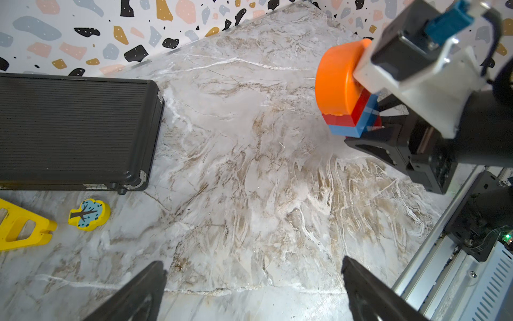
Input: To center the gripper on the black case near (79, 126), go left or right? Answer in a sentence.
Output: Relative to the gripper, the black case near (79, 126) is on the left.
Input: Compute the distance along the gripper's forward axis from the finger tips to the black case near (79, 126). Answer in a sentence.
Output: Along the tool axis, the black case near (79, 126) sits beyond the tool tip by 0.248 m.
